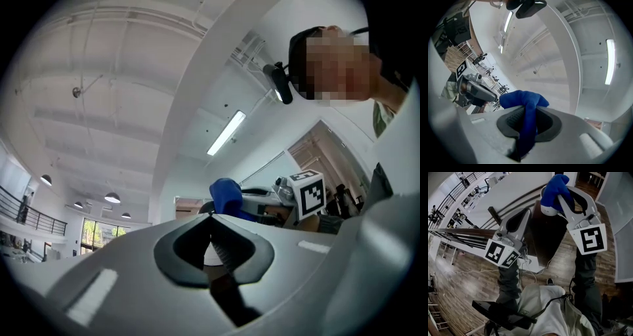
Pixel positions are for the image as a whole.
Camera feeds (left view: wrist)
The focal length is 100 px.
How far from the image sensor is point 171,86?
1.592 m

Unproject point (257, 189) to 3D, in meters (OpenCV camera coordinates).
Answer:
(0.112, 0.054, 0.221)

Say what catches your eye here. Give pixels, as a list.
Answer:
- cloth [226, 196]

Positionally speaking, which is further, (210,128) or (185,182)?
(185,182)

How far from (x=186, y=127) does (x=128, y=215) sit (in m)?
5.924

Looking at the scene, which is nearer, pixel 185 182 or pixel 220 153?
pixel 185 182

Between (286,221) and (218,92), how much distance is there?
2.511 meters

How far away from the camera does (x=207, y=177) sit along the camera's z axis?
3.644 m

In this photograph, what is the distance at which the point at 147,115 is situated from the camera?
1948 millimetres

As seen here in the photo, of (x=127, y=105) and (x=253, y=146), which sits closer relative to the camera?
(x=127, y=105)

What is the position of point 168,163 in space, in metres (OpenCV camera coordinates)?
(-0.535, -0.049, 1.219)

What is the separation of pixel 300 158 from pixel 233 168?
1871 millimetres

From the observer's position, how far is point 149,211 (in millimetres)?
2979

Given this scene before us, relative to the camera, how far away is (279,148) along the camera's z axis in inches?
74.48

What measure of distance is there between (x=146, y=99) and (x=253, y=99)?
2.532 metres

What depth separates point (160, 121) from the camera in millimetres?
2126

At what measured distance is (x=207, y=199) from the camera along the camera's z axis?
10.349ft

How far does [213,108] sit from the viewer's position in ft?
7.212
